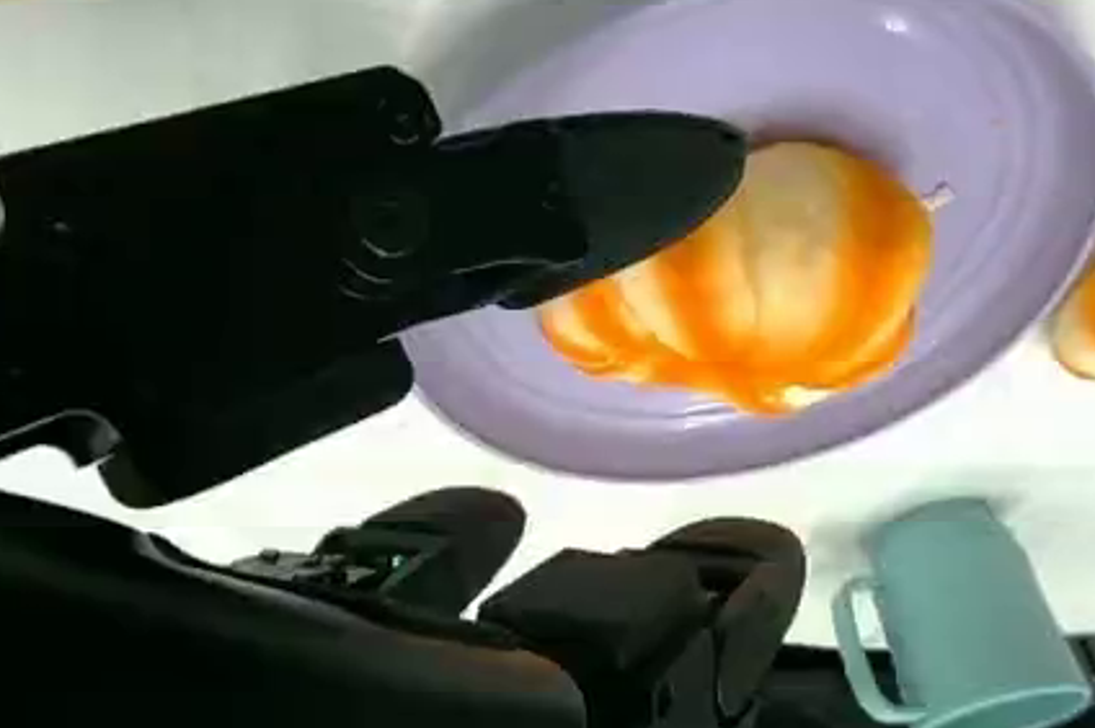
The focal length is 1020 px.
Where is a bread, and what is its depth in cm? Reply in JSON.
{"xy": [776, 305], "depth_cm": 24.8}
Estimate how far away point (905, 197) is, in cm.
25.4
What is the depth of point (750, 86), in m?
0.241
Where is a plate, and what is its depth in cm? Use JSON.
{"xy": [992, 109], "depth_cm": 25.8}
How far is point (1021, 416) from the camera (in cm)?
40.3
